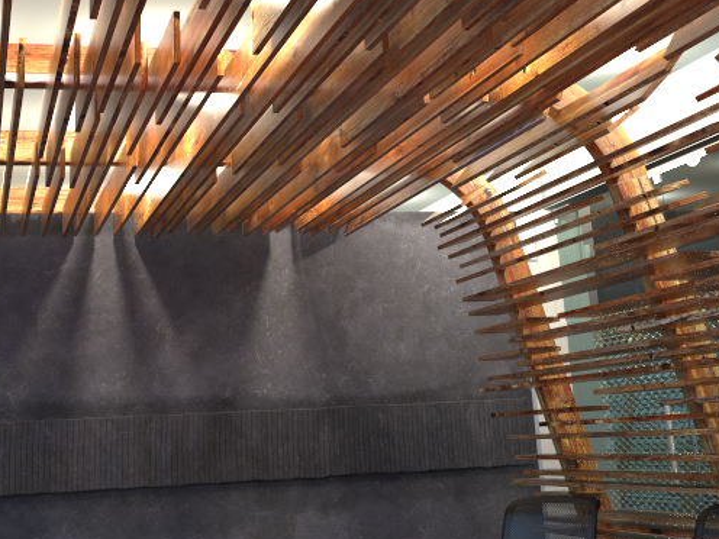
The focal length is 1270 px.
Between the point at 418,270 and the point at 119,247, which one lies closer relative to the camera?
the point at 119,247

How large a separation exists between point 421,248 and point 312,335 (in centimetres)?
103

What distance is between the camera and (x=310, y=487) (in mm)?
8990

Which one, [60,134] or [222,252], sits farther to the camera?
[222,252]

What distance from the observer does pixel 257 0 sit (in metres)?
4.56

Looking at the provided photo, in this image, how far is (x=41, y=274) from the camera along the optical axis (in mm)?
8654

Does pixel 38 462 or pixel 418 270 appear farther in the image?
pixel 418 270

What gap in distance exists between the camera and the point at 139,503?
28.4 feet

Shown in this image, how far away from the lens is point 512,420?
9.43m

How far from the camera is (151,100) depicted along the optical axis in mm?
5309

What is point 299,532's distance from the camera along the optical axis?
29.3ft

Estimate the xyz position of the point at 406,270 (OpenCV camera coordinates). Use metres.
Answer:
(0.34, 0.00, 9.38)

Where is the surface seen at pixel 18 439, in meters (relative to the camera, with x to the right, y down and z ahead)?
(-2.19, 1.07, 8.47)

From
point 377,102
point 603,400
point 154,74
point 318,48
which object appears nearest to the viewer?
point 318,48

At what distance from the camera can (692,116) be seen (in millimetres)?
5162

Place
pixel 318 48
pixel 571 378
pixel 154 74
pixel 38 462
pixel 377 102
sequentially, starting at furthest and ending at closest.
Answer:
1. pixel 38 462
2. pixel 571 378
3. pixel 377 102
4. pixel 154 74
5. pixel 318 48

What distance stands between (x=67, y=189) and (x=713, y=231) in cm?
481

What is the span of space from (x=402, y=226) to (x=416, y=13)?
16.2 ft

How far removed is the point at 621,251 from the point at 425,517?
12.0 ft

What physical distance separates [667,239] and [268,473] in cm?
403

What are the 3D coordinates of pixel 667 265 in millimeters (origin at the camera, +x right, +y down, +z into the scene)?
(1397, -25, 5907)

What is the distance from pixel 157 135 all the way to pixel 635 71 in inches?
89.4

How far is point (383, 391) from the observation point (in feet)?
30.2
